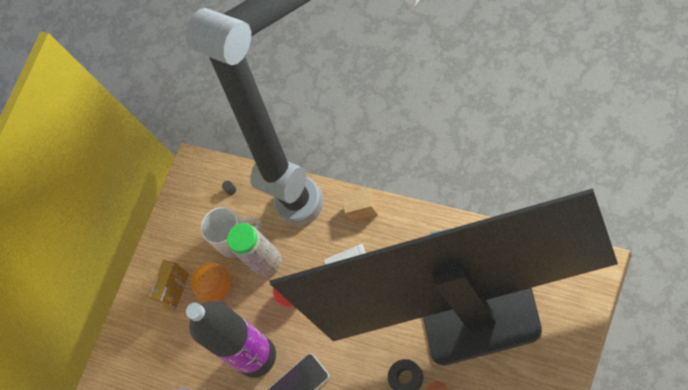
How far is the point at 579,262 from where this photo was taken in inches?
89.39

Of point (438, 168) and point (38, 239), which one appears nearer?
point (38, 239)

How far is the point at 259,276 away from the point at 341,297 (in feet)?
1.374

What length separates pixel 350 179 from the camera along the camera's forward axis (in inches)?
134.80

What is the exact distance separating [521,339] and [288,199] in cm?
53.5

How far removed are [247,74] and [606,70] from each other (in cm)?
138.1

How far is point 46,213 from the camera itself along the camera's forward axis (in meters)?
2.576

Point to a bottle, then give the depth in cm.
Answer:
[231, 338], 234.0 cm

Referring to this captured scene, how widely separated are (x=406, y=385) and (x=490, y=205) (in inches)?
37.93

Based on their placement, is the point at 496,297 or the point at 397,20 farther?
the point at 397,20

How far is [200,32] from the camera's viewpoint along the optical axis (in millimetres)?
2149

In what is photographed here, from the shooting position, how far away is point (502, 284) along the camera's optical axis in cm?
230.7

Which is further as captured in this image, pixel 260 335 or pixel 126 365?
pixel 126 365

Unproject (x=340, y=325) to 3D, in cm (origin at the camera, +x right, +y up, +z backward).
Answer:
(-0.7, -24.4, -235.5)

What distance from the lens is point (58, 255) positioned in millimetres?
2645

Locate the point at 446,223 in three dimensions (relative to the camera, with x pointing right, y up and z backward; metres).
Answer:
(0.207, -0.056, -2.530)

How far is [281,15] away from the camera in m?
2.219

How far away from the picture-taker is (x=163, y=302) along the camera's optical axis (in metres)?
2.597
